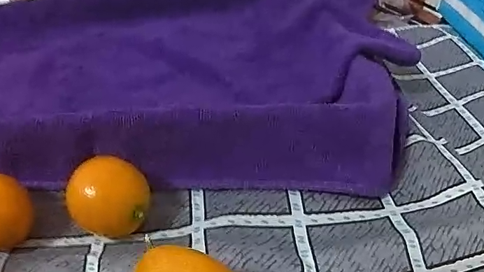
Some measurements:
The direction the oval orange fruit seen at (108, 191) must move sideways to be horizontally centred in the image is right.
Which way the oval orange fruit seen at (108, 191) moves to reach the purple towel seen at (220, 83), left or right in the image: right.
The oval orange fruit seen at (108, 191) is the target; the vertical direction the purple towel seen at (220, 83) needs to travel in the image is down.
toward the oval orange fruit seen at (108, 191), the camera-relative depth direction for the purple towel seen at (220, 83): closer
